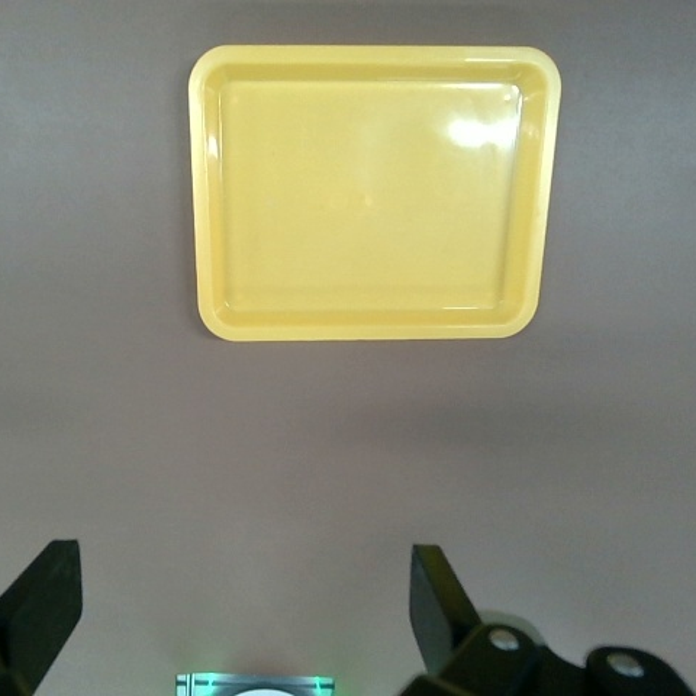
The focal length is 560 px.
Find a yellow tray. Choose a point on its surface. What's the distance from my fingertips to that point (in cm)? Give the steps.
Where the fingertips would meet: pixel (251, 554), depth ≈ 16.4 cm
Yellow tray: pixel (371, 55), depth ≈ 49.0 cm
Forward = object depth - fingertip depth = 49.0 - 16.4 = 32.6 cm
Right of the fingertips ≈ 8.5 cm
Down from the fingertips ≈ -31.9 cm
Total distance = sqrt(forward^2 + right^2 + down^2) = sqrt(32.6^2 + 8.5^2 + (-31.9)^2) = 46.4 cm
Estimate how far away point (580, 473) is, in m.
0.628
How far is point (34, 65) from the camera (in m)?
0.509
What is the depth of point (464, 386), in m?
0.598
